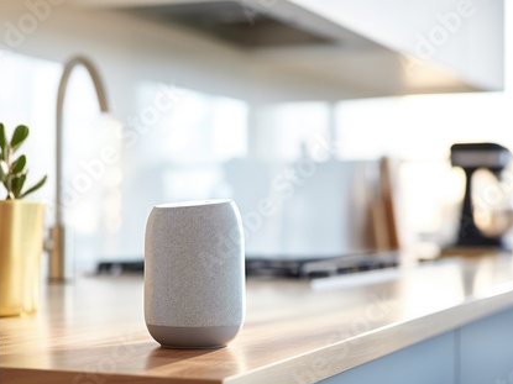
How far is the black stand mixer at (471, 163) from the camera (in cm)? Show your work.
Endpoints: (480, 143), (480, 247)
Actual size ≈ 34.5 cm
Size in the image = 247 - 143 = 104 px
Focal length ≈ 940 px
Depth = focal length * actual size / size in the image = 940 * 34.5 / 104 = 311.8 cm
